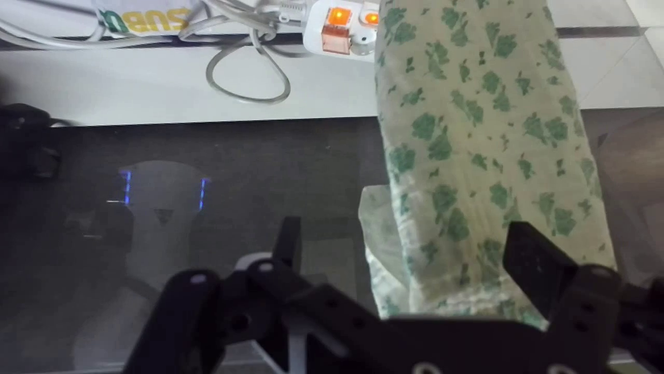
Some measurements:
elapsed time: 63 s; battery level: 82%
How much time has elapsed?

The elapsed time is 63 seconds.

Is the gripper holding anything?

The patterned cloth lies between and behind the jaws, but it isn't clear whether they are gripping it.

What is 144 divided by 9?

16

how far between the spot at <148, 19> and the spot at pixel <371, 355>

~49.2 centimeters

So how far away from us is the spot at <148, 19> in this picture?

~44.6 centimeters

in the picture how much farther away the spot at pixel <300, 57> is than the spot at pixel <160, 326>

~44.0 centimeters

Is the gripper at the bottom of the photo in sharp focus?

No, it looks blurry.

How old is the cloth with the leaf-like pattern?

Can't tell from the photo.

